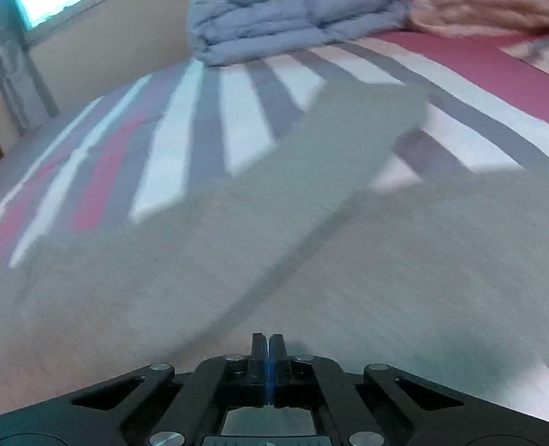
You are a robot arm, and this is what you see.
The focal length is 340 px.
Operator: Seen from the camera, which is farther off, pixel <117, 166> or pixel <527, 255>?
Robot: Pixel <117, 166>
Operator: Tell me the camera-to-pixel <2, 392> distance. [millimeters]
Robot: Roughly 171 millimetres
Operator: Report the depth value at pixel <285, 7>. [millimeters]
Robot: Roughly 658 millimetres
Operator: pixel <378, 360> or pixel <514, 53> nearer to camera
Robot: Pixel <378, 360>
